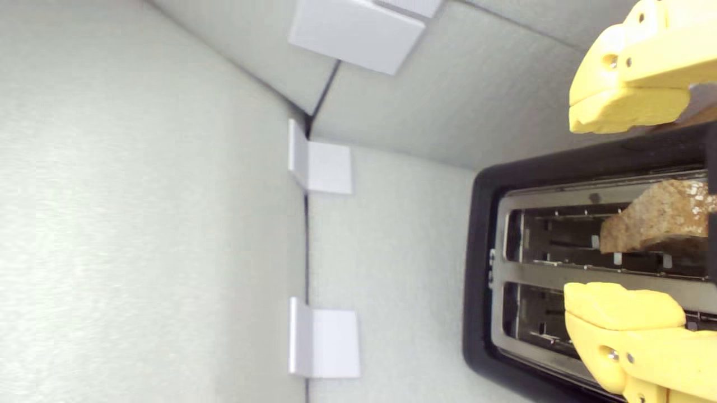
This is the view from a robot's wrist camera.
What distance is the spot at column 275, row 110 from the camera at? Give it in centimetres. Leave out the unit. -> 53.2
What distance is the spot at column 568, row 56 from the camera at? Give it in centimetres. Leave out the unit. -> 48.1
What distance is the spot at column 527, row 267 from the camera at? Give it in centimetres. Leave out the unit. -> 43.7
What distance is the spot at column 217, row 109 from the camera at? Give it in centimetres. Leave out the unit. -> 43.7
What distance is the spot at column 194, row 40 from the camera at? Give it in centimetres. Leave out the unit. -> 44.8
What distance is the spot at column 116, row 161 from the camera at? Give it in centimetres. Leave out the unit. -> 32.2
